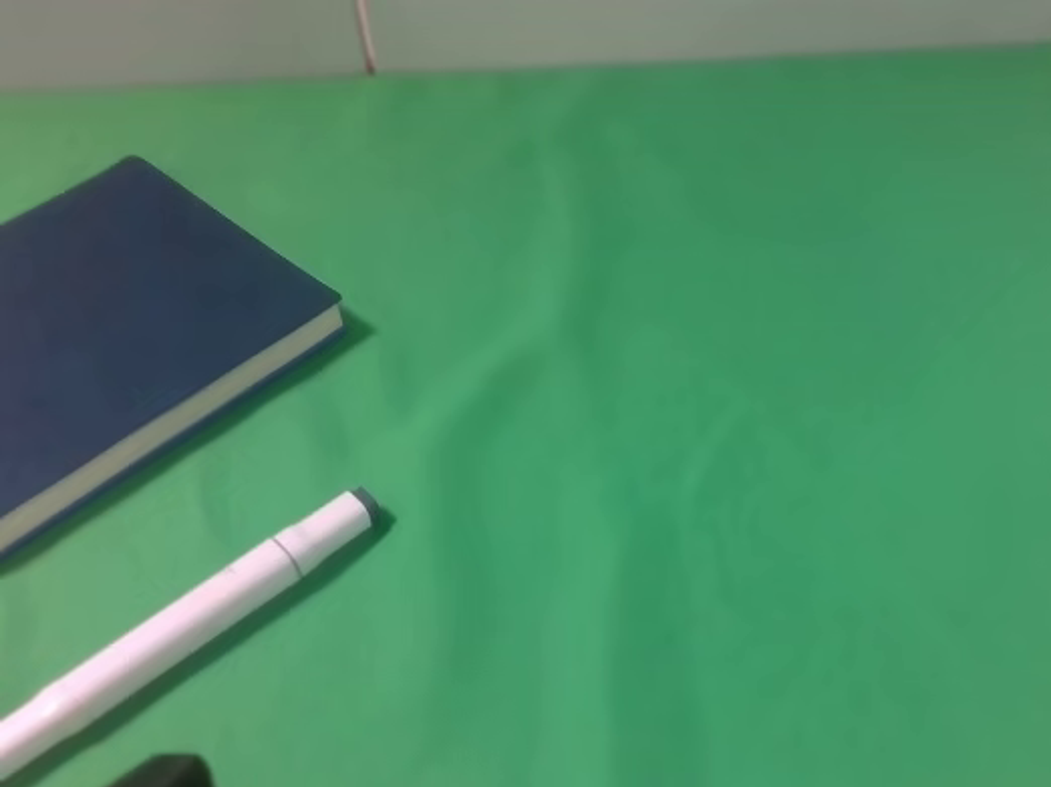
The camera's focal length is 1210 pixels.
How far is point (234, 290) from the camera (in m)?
0.509
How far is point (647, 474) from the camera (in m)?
0.461
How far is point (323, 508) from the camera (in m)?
0.439
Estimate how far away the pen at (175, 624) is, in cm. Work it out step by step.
Real size: about 1.7 cm
Opposite edges: (165, 609), (193, 650)
Apparent size = sqrt((193 - 165)^2 + (650 - 609)^2) = 50 px
Distance = focal length * real size / apparent size = 1210 * 1.7 / 50 = 41.1 cm
